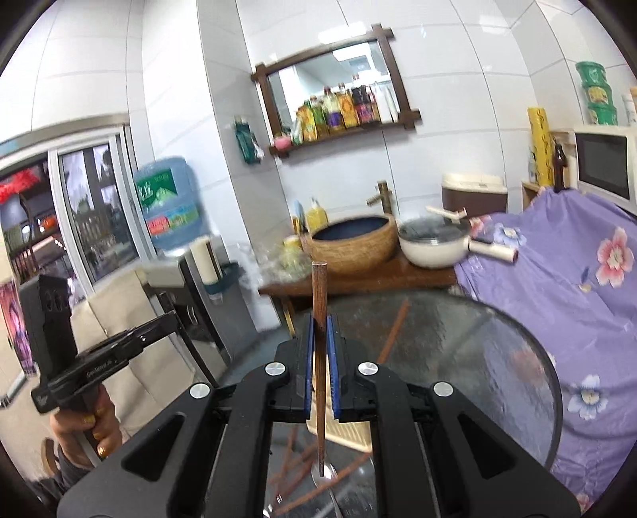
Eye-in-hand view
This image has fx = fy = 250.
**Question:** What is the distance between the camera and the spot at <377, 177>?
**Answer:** Relative to the camera, the spot at <377, 177> sits at a depth of 1.123 meters.

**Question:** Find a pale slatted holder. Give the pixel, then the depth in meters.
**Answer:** <350, 434>, 0.299 meters

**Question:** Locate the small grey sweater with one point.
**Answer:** I'd need a view that shows the small grey sweater, and this one doesn't.

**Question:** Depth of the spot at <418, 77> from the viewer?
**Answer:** The image puts the spot at <418, 77> at a depth of 0.841 meters.

